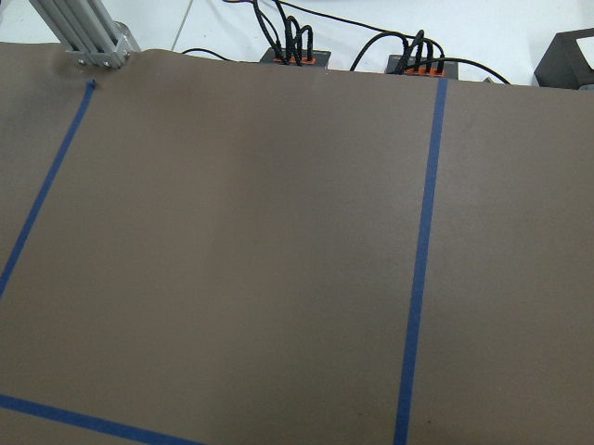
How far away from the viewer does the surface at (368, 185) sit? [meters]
Close to 0.423m.
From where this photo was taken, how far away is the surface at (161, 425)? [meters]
0.356m or so.
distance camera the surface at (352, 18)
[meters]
Its depth is about 0.648m.
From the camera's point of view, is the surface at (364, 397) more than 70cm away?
No
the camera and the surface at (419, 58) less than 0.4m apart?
No
